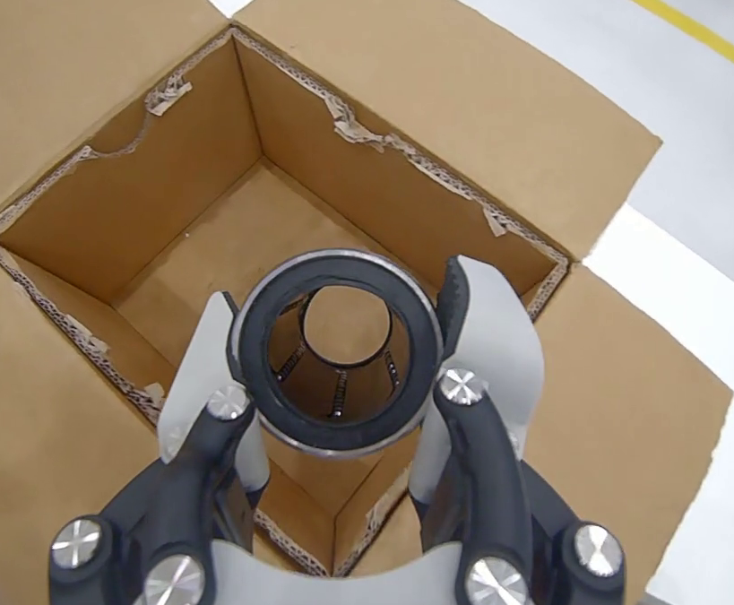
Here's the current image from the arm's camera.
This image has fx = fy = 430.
Please identify which of the spot at (10, 576) and the spot at (450, 576) is nearest the camera. Use a full sentence.
In the depth comparison of the spot at (10, 576) and the spot at (450, 576), the closer one is the spot at (450, 576).
Please tell me whether the spot at (433, 518) or the spot at (316, 170) is farther from the camera. Use a full sentence.
Seen from the camera, of the spot at (433, 518) and the spot at (316, 170) the further one is the spot at (316, 170).
Calculate the distance from the spot at (450, 576) to the spot at (10, 576). Use a full sentence.
From the spot at (450, 576) to the spot at (10, 576) it is 10 inches.
Quick check: how far is the spot at (36, 171) from the spot at (316, 170)? Use a full sentence.
distance from the spot at (36, 171) to the spot at (316, 170) is roughly 8 inches
In this photo, does the spot at (98, 584) lie less than 1 inch from the point the shot was taken from?
No
Please give distance of the spot at (592, 572) from the spot at (433, 518). Use a full sentence.
The Euclidean distance from the spot at (592, 572) to the spot at (433, 518) measures 1 inch.
